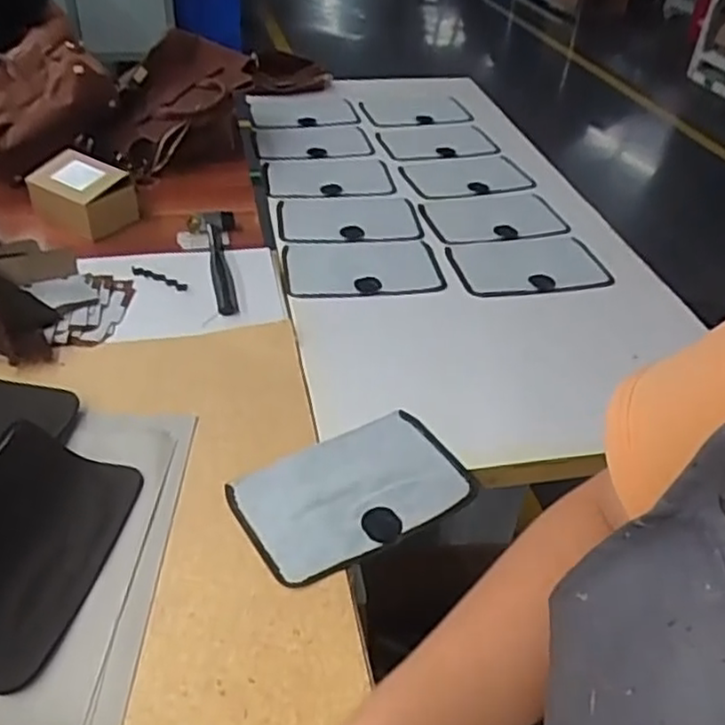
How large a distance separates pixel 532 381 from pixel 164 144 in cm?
69.2

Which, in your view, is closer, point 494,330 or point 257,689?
point 257,689

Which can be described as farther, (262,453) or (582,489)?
(262,453)

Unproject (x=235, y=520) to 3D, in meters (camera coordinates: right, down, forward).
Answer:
(-0.117, 0.146, 0.643)

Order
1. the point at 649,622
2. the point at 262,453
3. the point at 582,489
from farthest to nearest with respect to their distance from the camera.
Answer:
1. the point at 262,453
2. the point at 582,489
3. the point at 649,622

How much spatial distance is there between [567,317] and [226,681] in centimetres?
66.9

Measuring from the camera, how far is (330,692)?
0.525 meters

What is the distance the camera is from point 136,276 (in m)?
0.927

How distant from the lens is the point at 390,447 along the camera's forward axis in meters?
0.711

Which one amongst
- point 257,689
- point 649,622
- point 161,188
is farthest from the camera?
point 161,188

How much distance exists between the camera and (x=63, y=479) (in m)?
0.646

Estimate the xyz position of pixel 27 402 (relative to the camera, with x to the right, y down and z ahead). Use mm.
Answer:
(-355, 42, 737)

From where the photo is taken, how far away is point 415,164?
124.3cm

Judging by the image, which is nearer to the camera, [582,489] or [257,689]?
[582,489]

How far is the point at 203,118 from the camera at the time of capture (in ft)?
3.659

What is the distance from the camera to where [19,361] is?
77.4 cm

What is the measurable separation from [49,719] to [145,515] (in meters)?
0.190

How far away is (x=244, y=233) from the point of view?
102.3cm

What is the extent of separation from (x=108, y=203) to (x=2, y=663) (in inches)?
26.04

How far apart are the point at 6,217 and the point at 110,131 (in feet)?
0.726

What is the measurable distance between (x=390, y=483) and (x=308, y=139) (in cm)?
83.4

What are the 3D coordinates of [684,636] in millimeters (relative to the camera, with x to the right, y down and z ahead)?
(101, 86, 217)

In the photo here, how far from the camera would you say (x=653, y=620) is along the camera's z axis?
229 mm
